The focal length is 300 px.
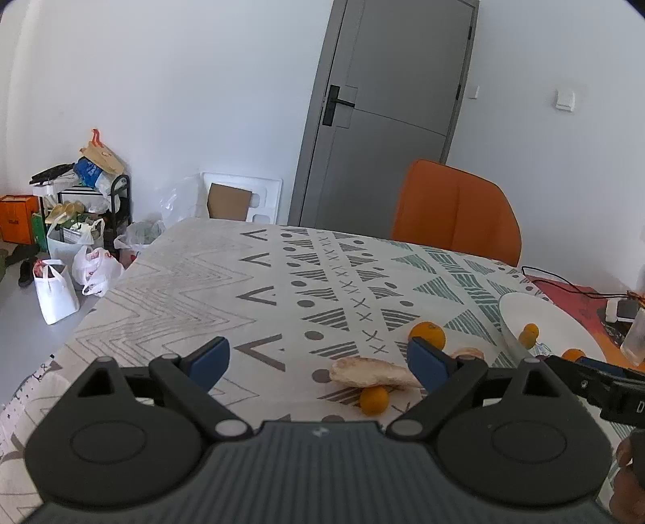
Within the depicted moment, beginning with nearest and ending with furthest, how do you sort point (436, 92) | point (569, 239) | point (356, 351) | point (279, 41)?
point (356, 351), point (569, 239), point (279, 41), point (436, 92)

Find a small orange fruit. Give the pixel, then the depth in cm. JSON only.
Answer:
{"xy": [374, 400], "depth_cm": 21.2}

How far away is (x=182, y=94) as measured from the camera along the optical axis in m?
1.299

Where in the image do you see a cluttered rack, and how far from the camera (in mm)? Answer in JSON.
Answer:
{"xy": [119, 190], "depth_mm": 1361}

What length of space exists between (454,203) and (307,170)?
3.229 feet

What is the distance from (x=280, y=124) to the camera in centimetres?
147.2

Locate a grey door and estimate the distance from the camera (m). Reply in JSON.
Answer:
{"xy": [387, 105], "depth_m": 1.476}

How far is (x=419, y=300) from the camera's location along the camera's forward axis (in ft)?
1.236

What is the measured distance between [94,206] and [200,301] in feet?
5.234

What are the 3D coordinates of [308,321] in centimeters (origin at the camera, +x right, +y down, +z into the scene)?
(-1.3, 5.2, 29.9)

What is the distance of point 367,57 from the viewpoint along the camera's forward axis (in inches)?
52.10

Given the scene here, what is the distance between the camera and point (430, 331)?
28.0 centimetres

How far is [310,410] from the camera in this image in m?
0.210

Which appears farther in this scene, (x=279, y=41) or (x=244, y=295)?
(x=279, y=41)

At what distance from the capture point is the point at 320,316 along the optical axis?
31.0 cm

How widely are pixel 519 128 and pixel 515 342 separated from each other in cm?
127.1

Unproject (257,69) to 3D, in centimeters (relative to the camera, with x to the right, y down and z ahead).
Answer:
(-33.1, -105.2, 130.3)

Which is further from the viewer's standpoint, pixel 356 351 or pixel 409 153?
pixel 409 153

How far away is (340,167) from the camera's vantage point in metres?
1.623

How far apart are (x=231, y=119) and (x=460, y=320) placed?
1525 millimetres
